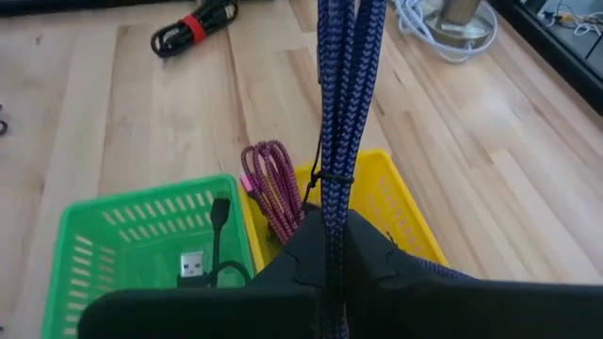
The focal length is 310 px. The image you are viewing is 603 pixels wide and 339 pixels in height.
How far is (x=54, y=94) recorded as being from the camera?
1.059ft

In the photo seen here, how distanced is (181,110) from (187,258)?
0.198 m

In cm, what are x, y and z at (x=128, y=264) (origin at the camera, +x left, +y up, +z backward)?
(13.0, -7.0, -23.1)

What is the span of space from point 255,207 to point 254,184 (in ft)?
0.072

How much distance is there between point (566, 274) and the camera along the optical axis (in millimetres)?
245

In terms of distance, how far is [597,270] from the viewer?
0.248m

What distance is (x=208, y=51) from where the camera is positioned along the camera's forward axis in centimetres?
36.9

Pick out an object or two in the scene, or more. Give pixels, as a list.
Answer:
- bundled blue braided USB cable (341, 89)

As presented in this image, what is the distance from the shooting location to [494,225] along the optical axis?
265mm

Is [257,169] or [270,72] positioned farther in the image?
[270,72]

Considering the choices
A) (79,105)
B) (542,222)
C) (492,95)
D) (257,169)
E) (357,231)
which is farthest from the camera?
(492,95)

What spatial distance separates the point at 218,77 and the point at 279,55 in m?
0.080

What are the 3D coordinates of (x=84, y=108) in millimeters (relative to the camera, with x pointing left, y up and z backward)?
(223, 66, -315)

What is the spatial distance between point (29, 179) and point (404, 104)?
371 millimetres

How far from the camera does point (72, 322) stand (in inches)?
6.85

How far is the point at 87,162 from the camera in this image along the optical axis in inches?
11.06

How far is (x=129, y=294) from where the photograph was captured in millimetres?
34

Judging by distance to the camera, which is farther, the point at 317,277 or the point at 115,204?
the point at 115,204
